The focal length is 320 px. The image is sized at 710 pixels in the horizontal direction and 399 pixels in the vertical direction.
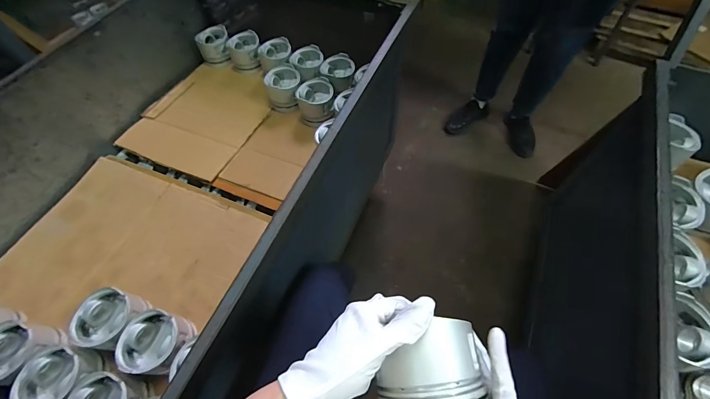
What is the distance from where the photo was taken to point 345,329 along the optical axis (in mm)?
278

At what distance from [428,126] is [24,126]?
132.9 cm

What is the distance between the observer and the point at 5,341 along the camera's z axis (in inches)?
23.61

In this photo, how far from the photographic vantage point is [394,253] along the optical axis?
3.808 ft

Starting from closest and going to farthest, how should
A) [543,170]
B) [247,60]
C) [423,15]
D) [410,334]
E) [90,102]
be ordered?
[410,334] < [90,102] < [247,60] < [543,170] < [423,15]

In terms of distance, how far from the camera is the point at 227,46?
40.74 inches

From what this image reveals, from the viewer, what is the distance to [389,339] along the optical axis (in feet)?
0.890

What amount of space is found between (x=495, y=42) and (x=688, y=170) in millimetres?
842

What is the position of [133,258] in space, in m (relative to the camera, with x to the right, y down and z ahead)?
(-0.507, 0.135, 0.741)

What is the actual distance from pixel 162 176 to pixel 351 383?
2.680 ft

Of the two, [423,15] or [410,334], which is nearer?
[410,334]

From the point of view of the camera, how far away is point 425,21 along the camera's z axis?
4.849ft

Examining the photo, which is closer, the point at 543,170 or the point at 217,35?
the point at 217,35

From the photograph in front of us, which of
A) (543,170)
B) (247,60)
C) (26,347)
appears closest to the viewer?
(26,347)

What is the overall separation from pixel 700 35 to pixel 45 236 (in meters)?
2.695

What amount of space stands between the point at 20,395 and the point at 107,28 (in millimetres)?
827

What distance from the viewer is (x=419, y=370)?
29.8cm

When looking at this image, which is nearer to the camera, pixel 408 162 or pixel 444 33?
pixel 408 162

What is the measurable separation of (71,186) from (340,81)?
776mm

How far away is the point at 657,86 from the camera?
603mm

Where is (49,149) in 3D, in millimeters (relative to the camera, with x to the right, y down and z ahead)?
(-764, -124, 809)

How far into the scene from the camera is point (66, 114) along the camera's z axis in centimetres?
79.8

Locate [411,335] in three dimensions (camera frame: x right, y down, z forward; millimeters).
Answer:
(49, 115, 275)
